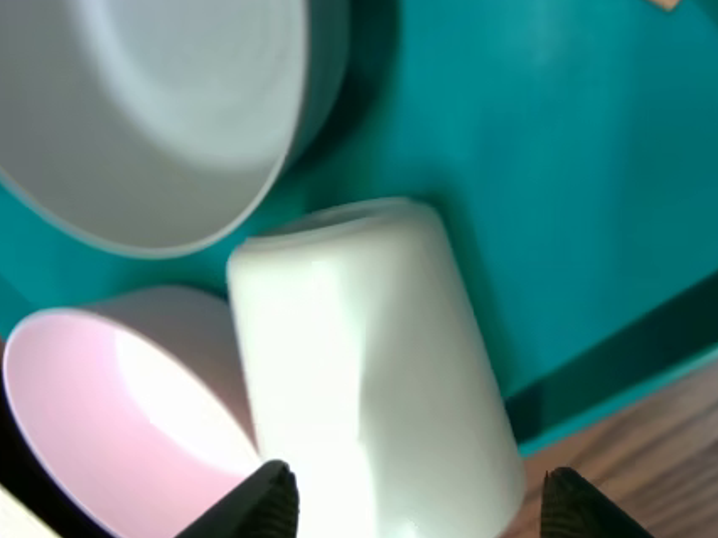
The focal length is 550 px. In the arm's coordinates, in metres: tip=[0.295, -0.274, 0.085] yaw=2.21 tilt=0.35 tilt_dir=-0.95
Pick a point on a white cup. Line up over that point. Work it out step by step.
White cup: pixel (373, 390)
Going straight down, the gripper lands at: (493, 337)
Offset right in the image ≈ -0.021 m
Offset up in the image ≈ -0.003 m
Image right, in the arm's axes = (cos(yaw), sin(yaw)) = (cos(2.21), sin(2.21)) = (-0.597, 0.803)
Image up, in the arm's axes = (-sin(yaw), cos(yaw)) = (-0.803, -0.597)
Move = offset right * image right + offset up * image up = -0.021 * (-0.597, 0.803) + (-0.003) * (-0.803, -0.597) = (0.015, -0.015) m
Target = tip + move = (0.295, -0.274) + (0.015, -0.015) = (0.310, -0.289) m
Length of the move = sqrt(0.015^2 + (-0.015)^2) = 0.021 m
Lined up before the move (within 0.02 m)? 0.021 >= 0.02, so no
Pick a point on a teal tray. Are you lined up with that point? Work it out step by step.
Teal tray: pixel (639, 145)
Going straight down, the gripper lands at: (493, 337)
Offset right in the image ≈ 0.028 m
Offset up in the image ≈ 0.046 m
Image right, in the arm's axes = (cos(yaw), sin(yaw)) = (cos(2.21), sin(2.21)) = (-0.597, 0.803)
Image up, in the arm's axes = (-sin(yaw), cos(yaw)) = (-0.803, -0.597)
Move = offset right * image right + offset up * image up = 0.028 * (-0.597, 0.803) + 0.046 * (-0.803, -0.597) = (-0.054, -0.005) m
Target = tip + move = (0.295, -0.274) + (-0.054, -0.005) = (0.241, -0.279) m
Length of the move = sqrt((-0.054)^2 + (-0.005)^2) = 0.054 m
Lined up (within 0.02 m)? 0.054 >= 0.02, so no
